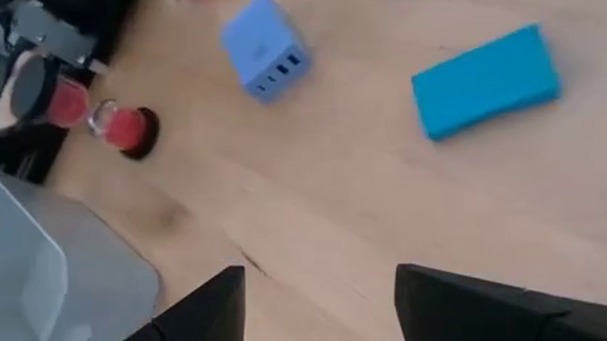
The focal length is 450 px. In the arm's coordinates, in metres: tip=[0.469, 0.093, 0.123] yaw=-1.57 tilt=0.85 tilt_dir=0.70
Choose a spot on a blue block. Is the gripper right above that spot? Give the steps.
Blue block: at (498, 79)
Where the gripper would land: (470, 305)
Error right in the picture: about 0.026 m
Error up in the picture: about 0.104 m
Picture right, in the arm's axes = (cos(yaw), sin(yaw)) = (cos(-1.57), sin(-1.57)) = (0.001, -1.000)
Picture up, in the arm's axes = (-sin(yaw), cos(yaw)) = (1.000, 0.001)
Move = error right * picture right + error up * picture up = 0.026 * (0.001, -1.000) + 0.104 * (1.000, 0.001) = (0.104, -0.026) m
Target = tip + move = (0.469, 0.093) + (0.104, -0.026) = (0.573, 0.067) m
Distance to move = sqrt(0.104^2 + (-0.026)^2) = 0.107 m
Lined up (within 0.02 m)? 0.107 >= 0.02, so no
